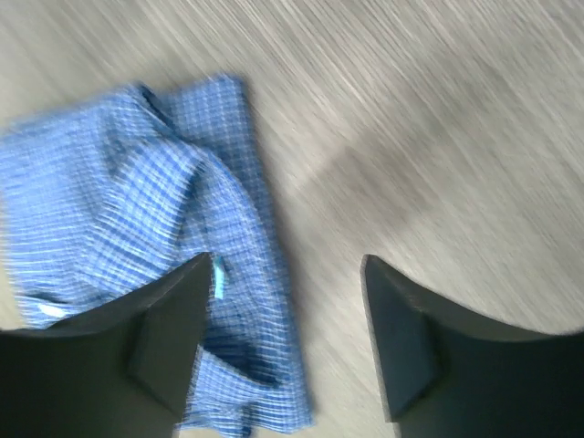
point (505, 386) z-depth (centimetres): 5.5
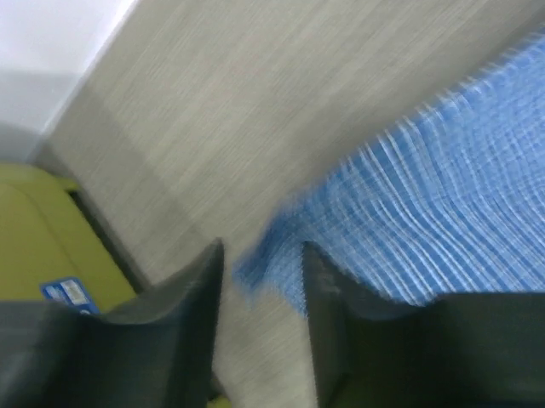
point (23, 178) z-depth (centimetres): 27.0
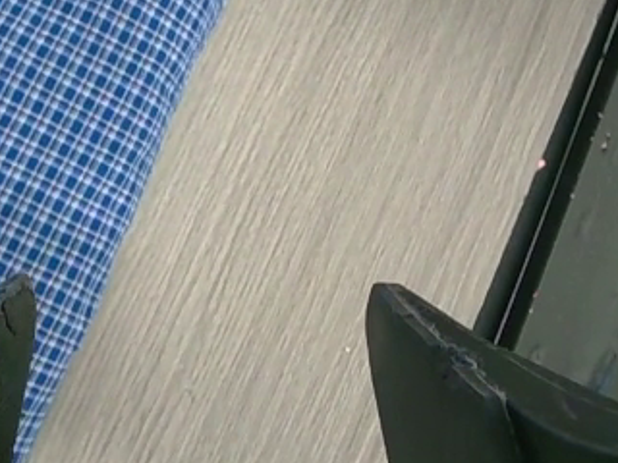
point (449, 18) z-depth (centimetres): 35.3
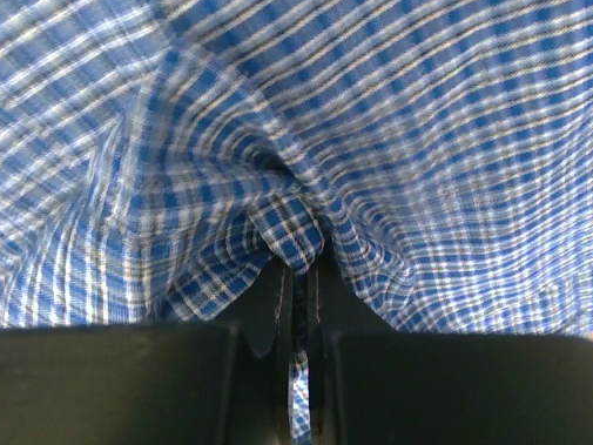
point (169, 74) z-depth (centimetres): 10.8
